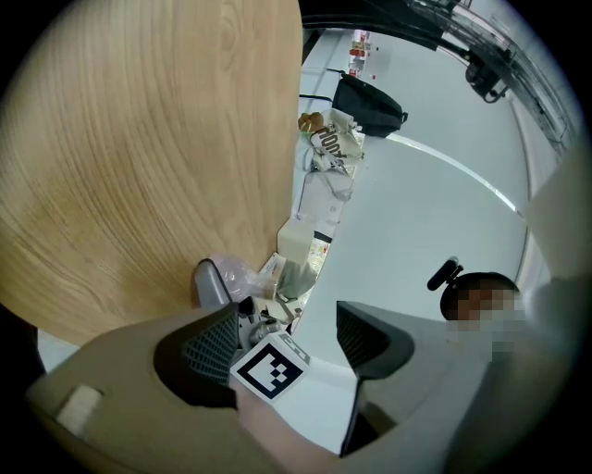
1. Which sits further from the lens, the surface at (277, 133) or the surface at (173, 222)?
surface at (277, 133)
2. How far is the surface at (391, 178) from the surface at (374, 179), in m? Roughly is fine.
0.13
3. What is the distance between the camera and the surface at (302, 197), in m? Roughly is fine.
0.77
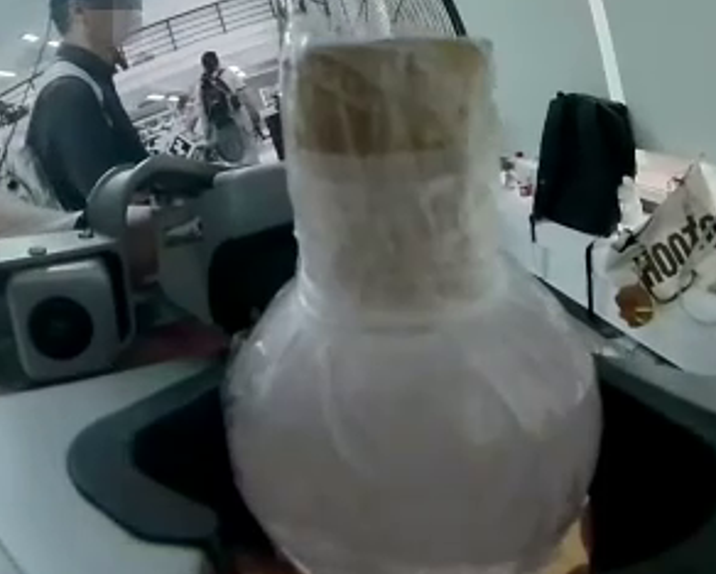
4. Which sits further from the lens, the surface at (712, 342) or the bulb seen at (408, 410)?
surface at (712, 342)
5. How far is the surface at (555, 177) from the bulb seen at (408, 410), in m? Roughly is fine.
1.40
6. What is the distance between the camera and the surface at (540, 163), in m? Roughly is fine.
1.24
